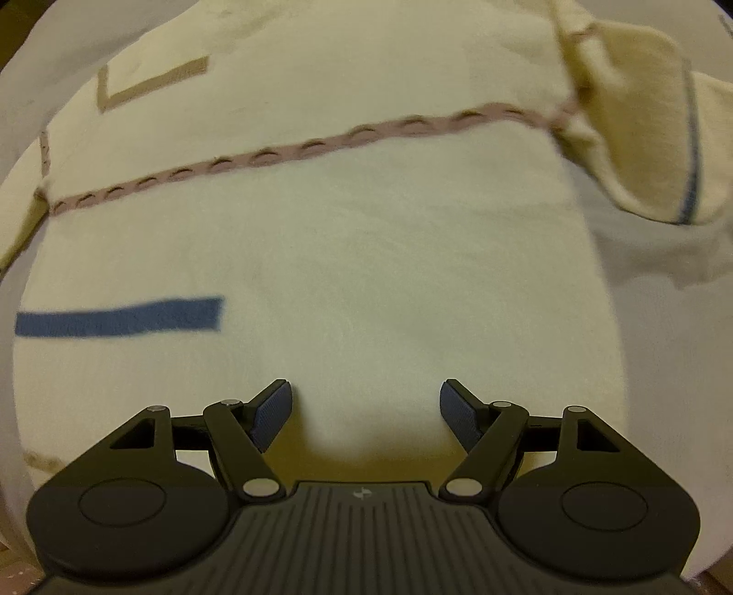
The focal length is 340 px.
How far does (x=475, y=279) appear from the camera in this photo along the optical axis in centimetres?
17.5

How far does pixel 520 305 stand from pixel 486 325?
0.90 inches

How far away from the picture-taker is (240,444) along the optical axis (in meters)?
0.07

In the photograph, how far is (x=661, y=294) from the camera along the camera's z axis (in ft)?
0.55

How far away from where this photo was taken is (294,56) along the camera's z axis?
0.667ft

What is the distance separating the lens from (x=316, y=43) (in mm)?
202

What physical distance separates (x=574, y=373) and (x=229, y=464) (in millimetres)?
174

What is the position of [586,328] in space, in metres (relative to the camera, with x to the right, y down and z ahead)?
(0.124, 0.009, 0.167)

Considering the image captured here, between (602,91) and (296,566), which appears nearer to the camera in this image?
(296,566)

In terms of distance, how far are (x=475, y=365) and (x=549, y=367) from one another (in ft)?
0.14

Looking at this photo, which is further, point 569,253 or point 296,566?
point 569,253

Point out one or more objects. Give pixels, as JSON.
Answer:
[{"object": "cream sweater", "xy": [321, 256]}]

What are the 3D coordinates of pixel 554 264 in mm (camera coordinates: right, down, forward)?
(106, -28, 174)

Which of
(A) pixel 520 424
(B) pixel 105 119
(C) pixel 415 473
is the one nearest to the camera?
(A) pixel 520 424

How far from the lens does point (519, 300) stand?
0.17m

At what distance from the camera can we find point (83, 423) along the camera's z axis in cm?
16.6

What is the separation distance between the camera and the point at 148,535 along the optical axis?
0.124 feet
